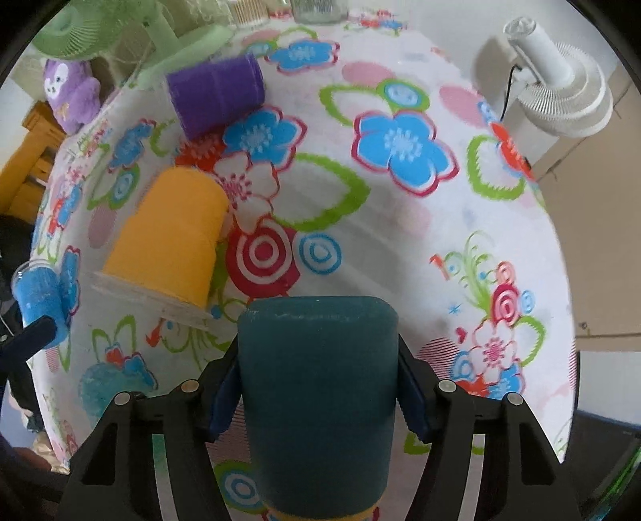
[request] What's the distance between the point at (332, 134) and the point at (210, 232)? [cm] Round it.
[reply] about 11 cm
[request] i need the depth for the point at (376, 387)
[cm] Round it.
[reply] about 8 cm
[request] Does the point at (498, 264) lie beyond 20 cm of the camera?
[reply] no
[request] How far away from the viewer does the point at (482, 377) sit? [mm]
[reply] about 124 mm
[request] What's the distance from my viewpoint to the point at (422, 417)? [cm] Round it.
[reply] about 7 cm
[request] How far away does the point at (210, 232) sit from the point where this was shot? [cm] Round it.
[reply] about 13 cm
